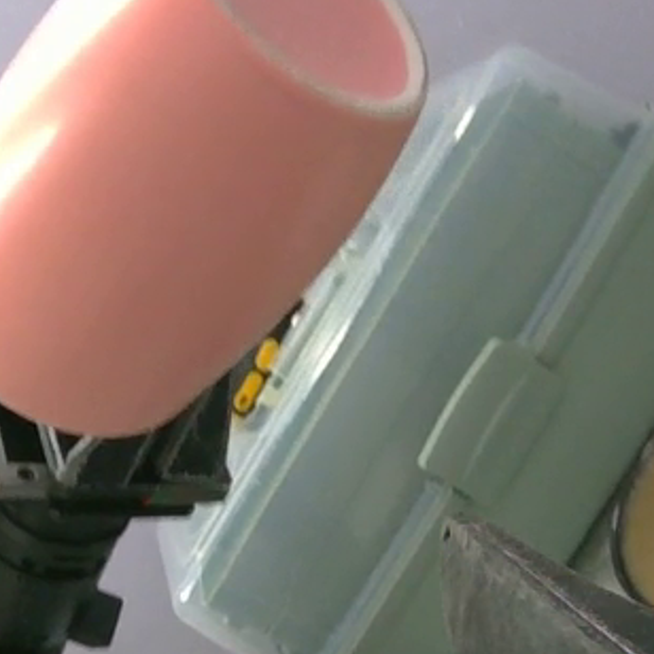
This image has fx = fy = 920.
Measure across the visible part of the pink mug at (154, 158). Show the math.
Physical span: about 7.1 cm
Edge pixels: (21, 52), (310, 281)
Apparent span = sqrt((310 - 21)^2 + (281 - 52)^2) = 369 px
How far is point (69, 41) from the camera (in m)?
0.165
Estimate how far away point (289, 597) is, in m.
0.569
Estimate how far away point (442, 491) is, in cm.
55.5
